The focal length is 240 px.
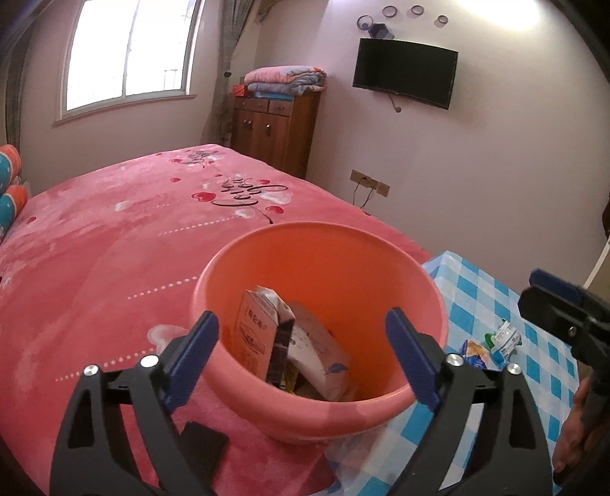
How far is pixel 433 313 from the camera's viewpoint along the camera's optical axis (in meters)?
0.18

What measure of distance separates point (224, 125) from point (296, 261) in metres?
2.56

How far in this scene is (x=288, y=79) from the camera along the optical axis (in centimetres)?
139.2

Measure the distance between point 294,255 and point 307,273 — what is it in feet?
0.10

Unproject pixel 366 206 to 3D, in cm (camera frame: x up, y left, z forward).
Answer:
(34.1, -52.0, 179.3)

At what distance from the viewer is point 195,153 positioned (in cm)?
125.6

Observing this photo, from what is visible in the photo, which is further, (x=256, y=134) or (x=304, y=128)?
(x=256, y=134)

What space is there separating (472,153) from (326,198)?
3.482 ft

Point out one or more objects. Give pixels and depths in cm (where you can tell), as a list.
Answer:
- white milk carton (253, 327): 19.6 cm
- round orange plastic bucket (400, 267): 23.8 cm
- grey foil packet (318, 350): 27.0 cm
- blue checked cloth (488, 304): 37.4 cm
- pink heart-printed bedspread (95, 248)

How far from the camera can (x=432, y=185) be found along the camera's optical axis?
1359mm

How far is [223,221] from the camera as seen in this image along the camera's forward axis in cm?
66.5

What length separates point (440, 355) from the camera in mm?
72

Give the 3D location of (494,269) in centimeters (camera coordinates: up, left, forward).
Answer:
(-14.1, -130.0, 117.8)

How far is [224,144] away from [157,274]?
2.35m

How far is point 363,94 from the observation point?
1.44 m

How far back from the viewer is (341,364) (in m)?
0.27

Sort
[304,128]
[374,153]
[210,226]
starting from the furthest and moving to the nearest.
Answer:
[304,128] → [374,153] → [210,226]

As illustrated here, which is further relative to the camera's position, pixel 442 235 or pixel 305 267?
pixel 442 235
